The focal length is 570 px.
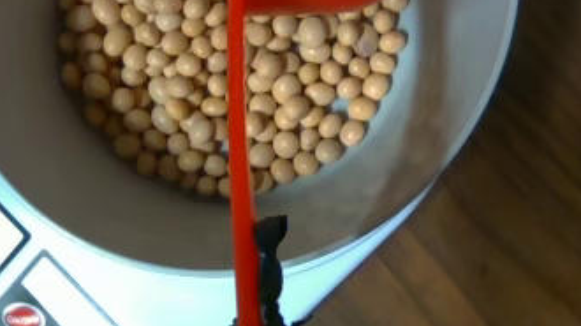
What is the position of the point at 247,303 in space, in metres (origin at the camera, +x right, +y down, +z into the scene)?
(-0.006, 0.020, 0.080)

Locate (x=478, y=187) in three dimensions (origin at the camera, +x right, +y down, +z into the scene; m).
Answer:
(0.062, 0.008, 0.196)

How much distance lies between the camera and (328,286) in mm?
176

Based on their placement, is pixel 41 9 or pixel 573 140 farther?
pixel 573 140

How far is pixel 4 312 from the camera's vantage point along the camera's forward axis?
18.2cm

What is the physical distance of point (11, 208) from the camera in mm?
179

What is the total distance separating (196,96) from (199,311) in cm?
6.9

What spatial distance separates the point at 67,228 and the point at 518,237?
147 millimetres

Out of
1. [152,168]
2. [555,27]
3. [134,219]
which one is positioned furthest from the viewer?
[555,27]

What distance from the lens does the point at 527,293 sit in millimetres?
196

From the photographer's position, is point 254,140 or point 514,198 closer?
point 254,140

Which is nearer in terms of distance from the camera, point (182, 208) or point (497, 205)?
point (182, 208)

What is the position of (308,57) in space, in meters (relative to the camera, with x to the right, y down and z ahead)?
(0.004, -0.027, 0.151)

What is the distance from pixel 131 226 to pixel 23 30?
58 millimetres

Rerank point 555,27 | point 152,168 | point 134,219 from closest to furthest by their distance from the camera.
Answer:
1. point 134,219
2. point 152,168
3. point 555,27

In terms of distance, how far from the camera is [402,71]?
0.15 m

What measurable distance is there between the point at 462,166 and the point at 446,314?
0.165 ft

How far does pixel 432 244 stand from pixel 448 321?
2.7 centimetres

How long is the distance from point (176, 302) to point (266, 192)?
0.05 metres

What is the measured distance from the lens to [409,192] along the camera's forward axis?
114 millimetres

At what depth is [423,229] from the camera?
0.645 ft

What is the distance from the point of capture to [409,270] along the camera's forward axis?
0.20m

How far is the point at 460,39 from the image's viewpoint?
12.9 centimetres
